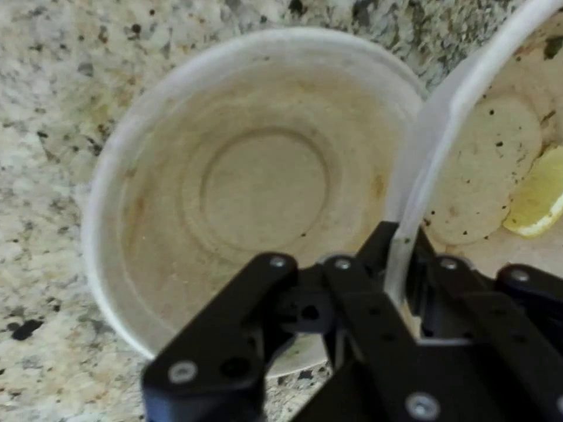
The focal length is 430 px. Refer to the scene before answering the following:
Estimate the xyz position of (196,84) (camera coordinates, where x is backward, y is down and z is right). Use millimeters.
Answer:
(-183, -53, -35)

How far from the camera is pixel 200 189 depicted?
26.5 centimetres

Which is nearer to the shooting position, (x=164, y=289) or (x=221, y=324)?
(x=221, y=324)

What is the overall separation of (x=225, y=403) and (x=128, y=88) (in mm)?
188

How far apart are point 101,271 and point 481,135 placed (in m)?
0.196

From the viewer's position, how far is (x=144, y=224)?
238 mm

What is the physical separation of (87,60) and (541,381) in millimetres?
228

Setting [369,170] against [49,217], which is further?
[369,170]

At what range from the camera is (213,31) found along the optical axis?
0.232m

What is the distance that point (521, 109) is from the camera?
0.715 feet

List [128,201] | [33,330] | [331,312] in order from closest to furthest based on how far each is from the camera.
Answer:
[331,312] < [128,201] < [33,330]

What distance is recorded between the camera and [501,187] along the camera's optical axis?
0.235 m

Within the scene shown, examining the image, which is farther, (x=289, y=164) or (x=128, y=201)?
(x=289, y=164)

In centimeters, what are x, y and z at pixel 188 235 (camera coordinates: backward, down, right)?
(-27.3, 1.6, -5.7)

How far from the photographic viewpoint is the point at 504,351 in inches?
3.20

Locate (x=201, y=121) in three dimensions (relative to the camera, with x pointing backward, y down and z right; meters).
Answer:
(-0.242, -0.050, -0.044)

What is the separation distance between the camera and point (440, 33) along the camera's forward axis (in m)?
0.278

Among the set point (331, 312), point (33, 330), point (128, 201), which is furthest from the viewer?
point (33, 330)

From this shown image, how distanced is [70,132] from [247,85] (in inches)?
3.67

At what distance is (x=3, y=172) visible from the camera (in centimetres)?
22.8

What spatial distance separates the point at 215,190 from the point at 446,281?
17.7 centimetres

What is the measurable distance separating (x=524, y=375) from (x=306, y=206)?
22.3 cm

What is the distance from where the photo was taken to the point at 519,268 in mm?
119
